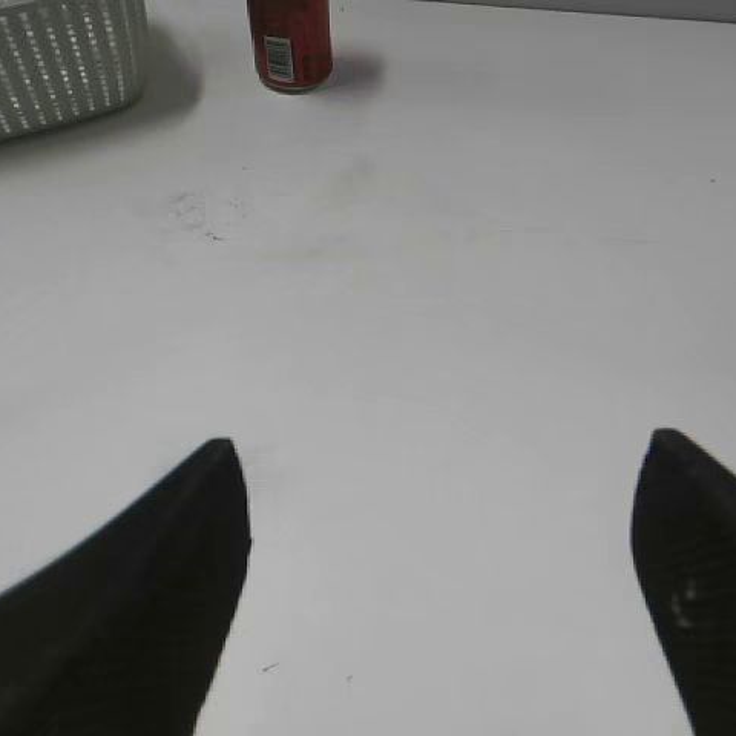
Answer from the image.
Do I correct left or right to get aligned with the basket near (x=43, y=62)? left
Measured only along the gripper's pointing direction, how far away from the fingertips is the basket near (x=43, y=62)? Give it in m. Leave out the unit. 0.372
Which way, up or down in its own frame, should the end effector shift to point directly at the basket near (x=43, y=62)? up
